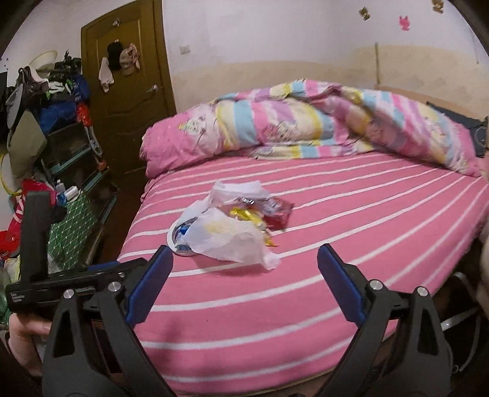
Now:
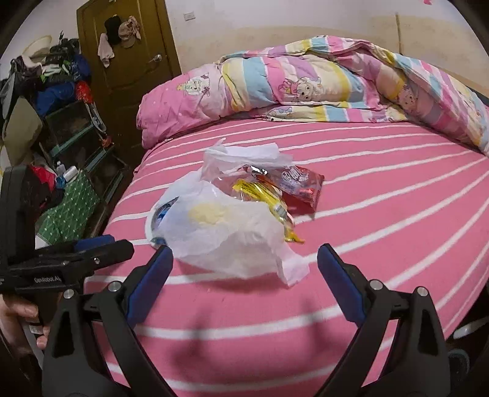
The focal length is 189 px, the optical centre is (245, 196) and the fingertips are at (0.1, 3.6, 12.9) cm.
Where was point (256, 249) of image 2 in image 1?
[250, 243]
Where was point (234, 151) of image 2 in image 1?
[231, 187]
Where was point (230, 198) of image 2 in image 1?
[230, 218]
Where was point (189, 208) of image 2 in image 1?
[204, 224]
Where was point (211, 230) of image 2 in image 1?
[220, 237]
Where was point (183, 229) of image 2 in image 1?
[201, 237]
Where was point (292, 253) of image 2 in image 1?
[270, 252]
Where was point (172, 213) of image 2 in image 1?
[193, 228]
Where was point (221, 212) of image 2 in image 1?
[225, 226]
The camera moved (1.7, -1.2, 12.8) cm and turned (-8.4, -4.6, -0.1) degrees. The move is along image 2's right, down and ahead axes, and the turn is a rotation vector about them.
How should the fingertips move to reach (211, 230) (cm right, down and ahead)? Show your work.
In image 1: (220, 237)
Lens distortion: small
With the camera's turn undone = (220, 237) rotated by (8.4, 4.6, 0.1) degrees = (236, 208)
Disparity in x = 236 - 211 = 25 px
Pixels from centre = 236 - 245 = -9 px
Depth = (focal length * move right - pixels from centre * move ahead) / disparity = (189 * 1.7 - (-9) * 12.8) / 25 = (321.3 - (-115.2)) / 25 = 436.5 / 25 = 17.5 cm
Right of the camera = (x - centre x) * depth / focal length = (211 - 245) * 17.5 / 189 = -3.1 cm
Down from the camera = (y - centre y) * depth / focal length = (230 - 196) * 17.5 / 189 = 3.1 cm
Offset = (right, down, depth) - fingertips = (-3.1, 3.1, 17.5) - (0.1, 3.6, 12.9) = (-3.2, -0.5, 4.6) cm
Between the fingers? no
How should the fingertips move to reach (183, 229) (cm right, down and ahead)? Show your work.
In image 1: (201, 237)
Lens distortion: small
With the camera's turn undone = (201, 237) rotated by (8.4, 4.6, 0.1) degrees = (217, 208)
Disparity in x = 217 - 183 = 34 px
Pixels from centre = 217 - 245 = -28 px
Depth = (focal length * move right - pixels from centre * move ahead) / disparity = (189 * 1.7 - (-28) * 12.8) / 34 = (321.3 - (-358.4)) / 34 = 679.7 / 34 = 20.0 cm
Right of the camera ≈ -6.8 cm
Down from the camera ≈ 3.7 cm
Offset = (right, down, depth) - fingertips = (-6.8, 3.7, 20.0) - (0.1, 3.6, 12.9) = (-6.9, 0.1, 7.1) cm
Between the fingers? no
